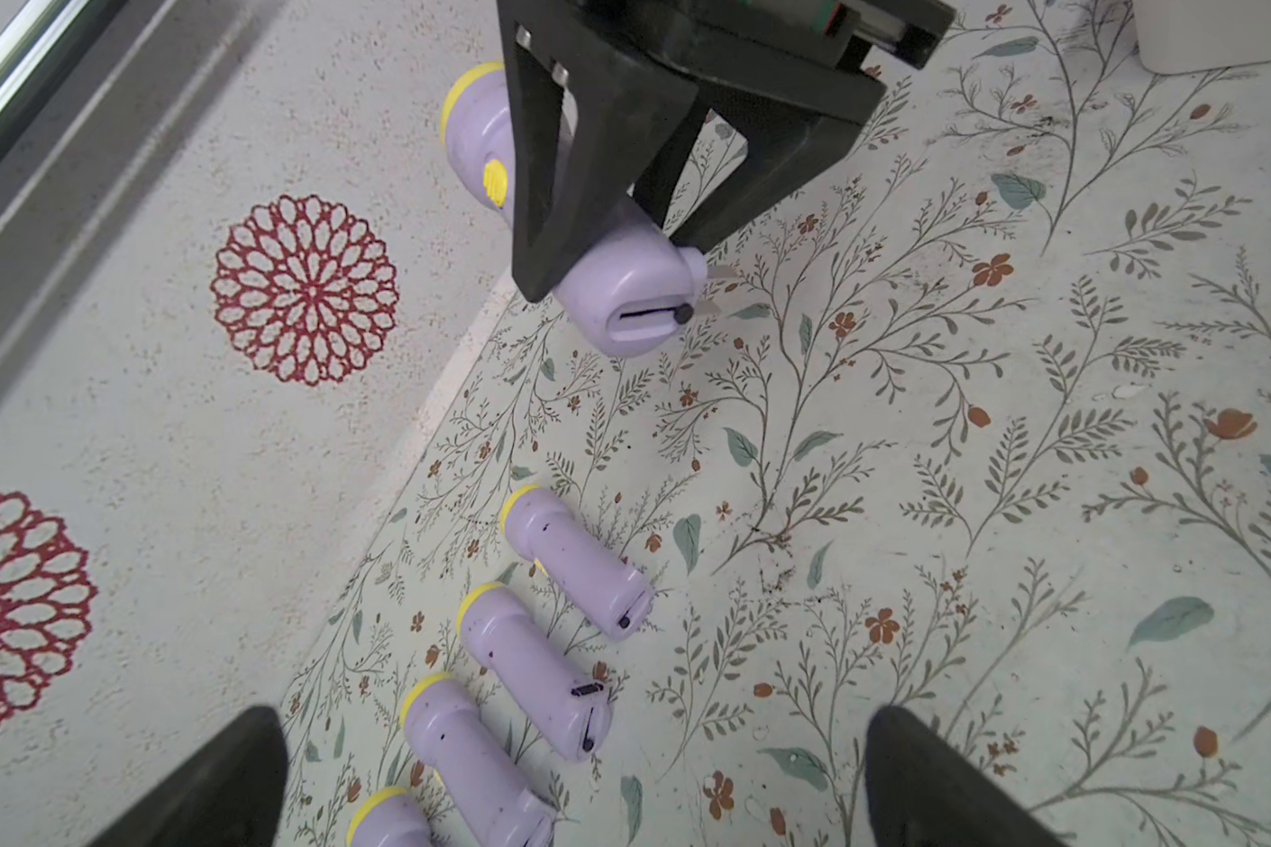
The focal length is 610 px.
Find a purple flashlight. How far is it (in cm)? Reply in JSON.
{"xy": [563, 701], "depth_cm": 32.5}
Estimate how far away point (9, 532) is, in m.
0.47
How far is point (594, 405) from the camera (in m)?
0.48
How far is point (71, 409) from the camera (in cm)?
48.4
